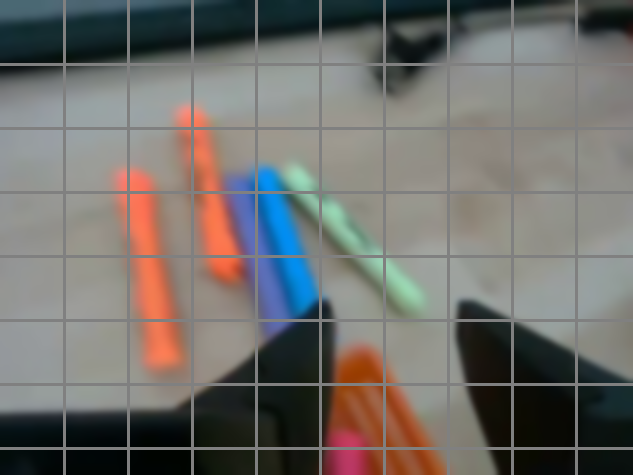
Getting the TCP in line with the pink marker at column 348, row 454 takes 0.5 in left and 4.4 in down.
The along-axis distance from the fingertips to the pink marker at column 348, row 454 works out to 2.4 in.
